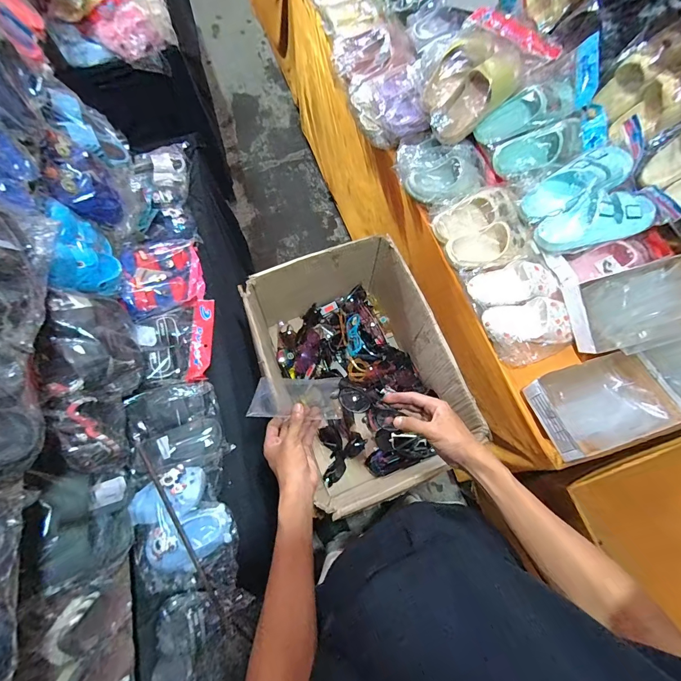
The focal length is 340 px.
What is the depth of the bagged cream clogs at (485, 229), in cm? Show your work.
Endpoints: (443, 250), (519, 212)
True size ≈ 21.0 cm
Apparent size = sqrt((519 - 443)^2 + (250 - 212)^2) = 85 px
Distance from the camera = focal length * true size / apparent size = 340 * 21.0 / 85 = 84.0 cm
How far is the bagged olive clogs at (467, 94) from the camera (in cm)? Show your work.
Endpoints: (432, 130), (516, 47)
True size ≈ 30.4 cm
Apparent size = sqrt((516 - 432)^2 + (130 - 47)^2) = 118 px
Distance from the camera = focal length * true size / apparent size = 340 * 30.4 / 118 = 87.6 cm
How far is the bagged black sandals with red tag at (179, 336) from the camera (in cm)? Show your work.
Endpoints: (198, 300), (198, 382)
True size ≈ 17.8 cm
Apparent size = 382 - 300 = 82 px
Distance from the camera = focal length * true size / apparent size = 340 * 17.8 / 82 = 73.8 cm
